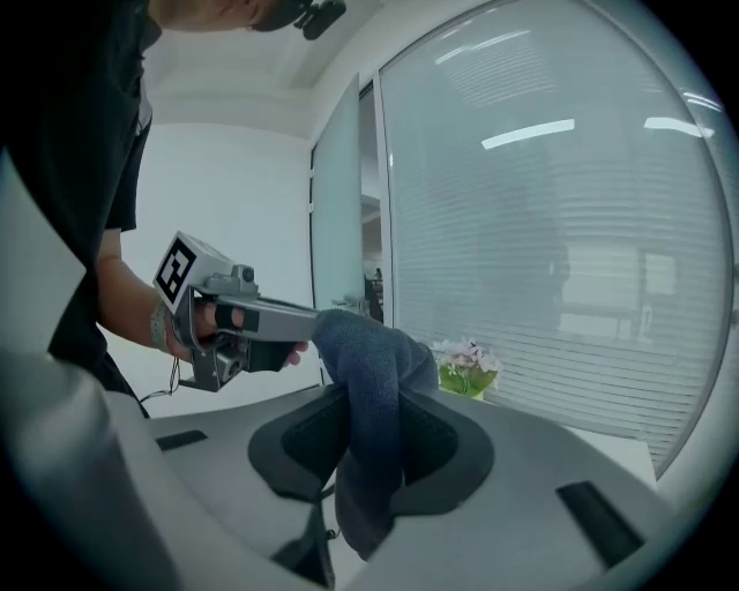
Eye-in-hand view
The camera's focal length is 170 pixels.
Q: The spot at [313, 251] or the spot at [473, 376], which one's closer?
A: In this photo, of the spot at [473, 376] and the spot at [313, 251], the one closer to the camera is the spot at [473, 376].
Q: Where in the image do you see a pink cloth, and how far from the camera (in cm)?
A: I don't see the pink cloth anywhere in the frame.
